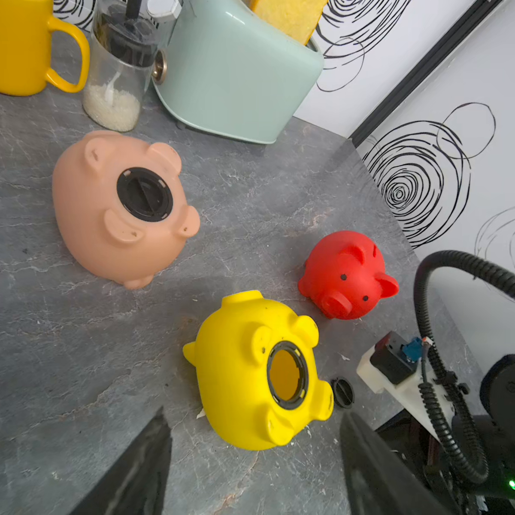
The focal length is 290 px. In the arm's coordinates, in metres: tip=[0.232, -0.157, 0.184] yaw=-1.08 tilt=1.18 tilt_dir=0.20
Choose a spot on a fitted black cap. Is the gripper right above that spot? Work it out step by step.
Fitted black cap: at (144, 195)
Spot straight below the gripper: (122, 456)
Offset right in the picture ≈ -0.044 m, ignoring height (the point only appears right of the landing spot because of the viewpoint)
Offset up in the picture ≈ 0.156 m
Picture right, in the arm's axes = (cos(yaw), sin(yaw)) = (cos(-1.08), sin(-1.08)) = (0.471, -0.882)
Picture up, in the arm's axes = (-sin(yaw), cos(yaw)) = (0.882, 0.471)
Move = offset right × picture right + offset up × picture up = -0.044 × (0.471, -0.882) + 0.156 × (0.882, 0.471) = (0.117, 0.112) m
Goal = tip + move = (0.232, -0.157) + (0.117, 0.112) = (0.349, -0.045) m
Distance to move = √(0.117² + 0.112²) = 0.162 m
Lined up (within 0.02 m)? 0.162 ≥ 0.02, so no
